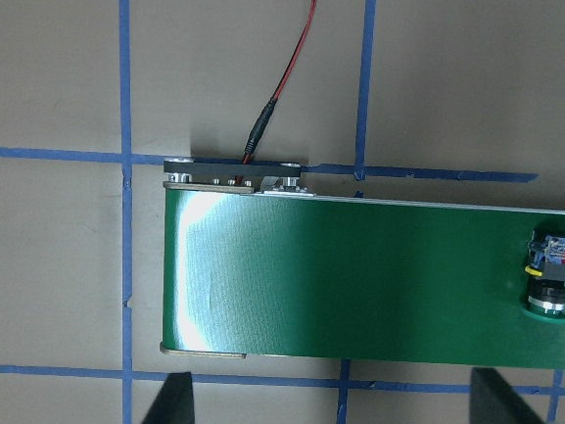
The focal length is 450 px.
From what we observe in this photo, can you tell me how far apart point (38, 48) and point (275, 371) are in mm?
413

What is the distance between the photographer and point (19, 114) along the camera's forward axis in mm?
463

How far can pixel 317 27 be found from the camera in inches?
17.61

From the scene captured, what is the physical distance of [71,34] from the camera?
45.1 cm

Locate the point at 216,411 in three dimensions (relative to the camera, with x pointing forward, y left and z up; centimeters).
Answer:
(51.0, 7.4, -22.5)

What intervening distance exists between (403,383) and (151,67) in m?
0.43

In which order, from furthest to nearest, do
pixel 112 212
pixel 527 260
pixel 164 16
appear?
1. pixel 112 212
2. pixel 164 16
3. pixel 527 260

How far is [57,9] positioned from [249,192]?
0.874 ft

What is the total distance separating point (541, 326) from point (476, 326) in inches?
2.39

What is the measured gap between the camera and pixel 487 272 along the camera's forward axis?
41.0 centimetres

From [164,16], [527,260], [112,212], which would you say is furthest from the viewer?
[112,212]

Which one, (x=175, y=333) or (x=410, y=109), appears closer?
(x=175, y=333)

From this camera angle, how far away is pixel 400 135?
1.516ft

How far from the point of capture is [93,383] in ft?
1.66

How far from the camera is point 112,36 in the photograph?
1.479 feet

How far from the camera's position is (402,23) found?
446 mm

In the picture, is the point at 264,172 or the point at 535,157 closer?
the point at 264,172

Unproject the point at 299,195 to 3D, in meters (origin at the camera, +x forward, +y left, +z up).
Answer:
(0.403, -0.015, 0.015)

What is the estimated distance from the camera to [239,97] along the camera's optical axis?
0.46 meters

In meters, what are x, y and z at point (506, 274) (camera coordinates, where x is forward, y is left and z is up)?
(0.410, -0.205, -0.057)

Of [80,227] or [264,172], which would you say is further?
[80,227]

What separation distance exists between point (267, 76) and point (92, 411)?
415 mm
